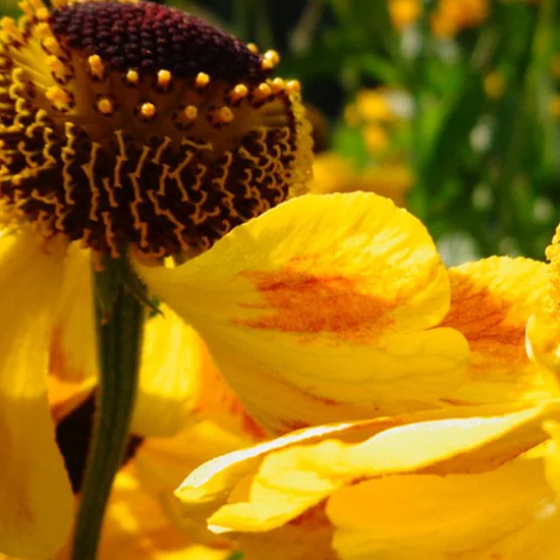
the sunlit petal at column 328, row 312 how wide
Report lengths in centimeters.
1.1 centimetres
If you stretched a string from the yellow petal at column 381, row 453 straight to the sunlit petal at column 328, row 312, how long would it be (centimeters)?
1.5 centimetres
